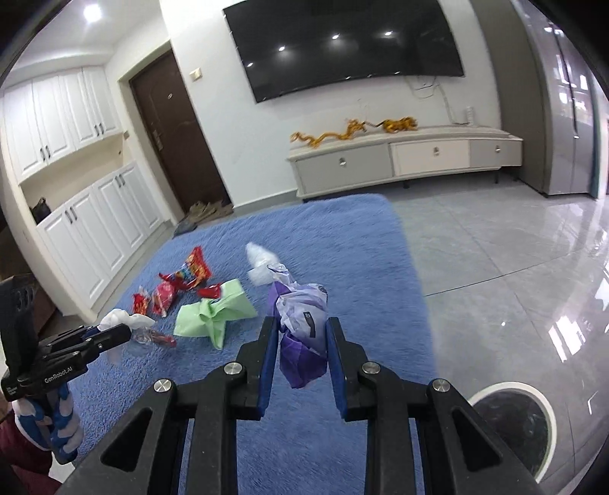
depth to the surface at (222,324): 24.0 cm.
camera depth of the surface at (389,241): 30.4 cm.
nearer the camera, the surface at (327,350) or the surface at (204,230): The surface at (327,350).
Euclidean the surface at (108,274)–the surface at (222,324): 213.2 cm.
